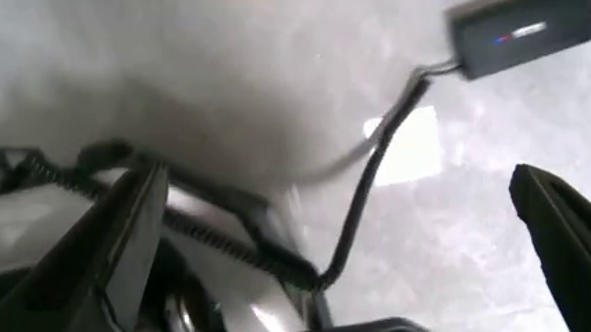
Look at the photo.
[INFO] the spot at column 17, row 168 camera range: 573 millimetres
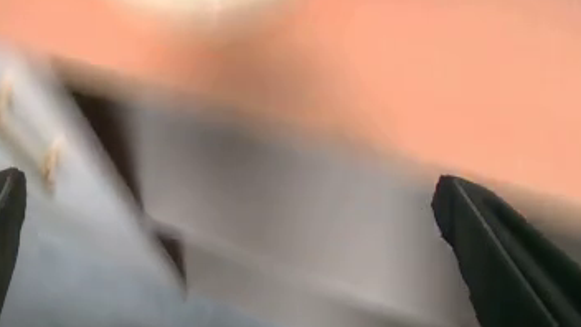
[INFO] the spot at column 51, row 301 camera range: 966 millimetres
